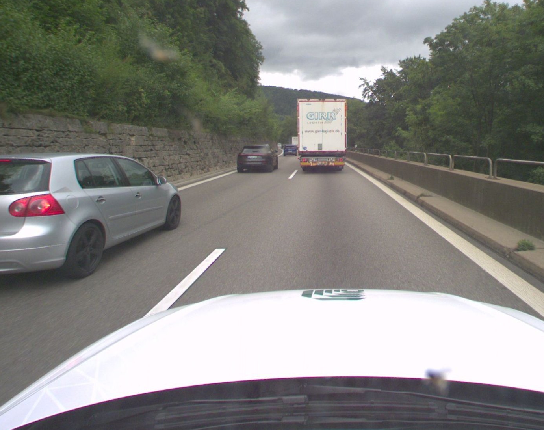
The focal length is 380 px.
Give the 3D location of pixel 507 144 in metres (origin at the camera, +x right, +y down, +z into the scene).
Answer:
(13.40, -3.78, 19.79)

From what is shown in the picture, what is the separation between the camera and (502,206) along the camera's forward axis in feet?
20.7

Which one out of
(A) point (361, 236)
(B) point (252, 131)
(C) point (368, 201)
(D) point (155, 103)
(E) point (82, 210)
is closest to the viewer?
(E) point (82, 210)

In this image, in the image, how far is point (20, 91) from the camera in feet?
29.9

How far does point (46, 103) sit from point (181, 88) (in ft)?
28.4

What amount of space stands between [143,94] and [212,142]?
927cm

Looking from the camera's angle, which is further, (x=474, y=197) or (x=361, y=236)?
(x=474, y=197)

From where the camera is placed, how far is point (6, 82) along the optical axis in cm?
877

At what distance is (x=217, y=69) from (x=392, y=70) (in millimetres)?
26929

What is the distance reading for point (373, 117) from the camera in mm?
58100

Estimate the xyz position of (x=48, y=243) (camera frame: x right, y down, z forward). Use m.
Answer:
(-2.22, 0.24, 4.39)

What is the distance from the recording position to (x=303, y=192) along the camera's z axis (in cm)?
1254

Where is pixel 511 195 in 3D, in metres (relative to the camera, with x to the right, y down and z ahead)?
(4.02, -0.28, 5.96)

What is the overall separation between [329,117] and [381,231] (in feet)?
43.0

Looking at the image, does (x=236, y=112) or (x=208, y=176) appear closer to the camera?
(x=208, y=176)

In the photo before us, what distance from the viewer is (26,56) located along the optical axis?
922 cm

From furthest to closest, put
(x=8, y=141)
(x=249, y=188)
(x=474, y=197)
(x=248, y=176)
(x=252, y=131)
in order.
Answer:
(x=252, y=131) > (x=248, y=176) > (x=249, y=188) > (x=8, y=141) > (x=474, y=197)

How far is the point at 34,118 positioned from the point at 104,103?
11.3 feet

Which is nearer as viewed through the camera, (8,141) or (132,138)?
(8,141)

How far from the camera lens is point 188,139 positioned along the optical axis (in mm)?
19432

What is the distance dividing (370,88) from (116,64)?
51.8 metres

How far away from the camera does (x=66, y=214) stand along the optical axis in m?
4.60

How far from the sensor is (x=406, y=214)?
8.19 metres
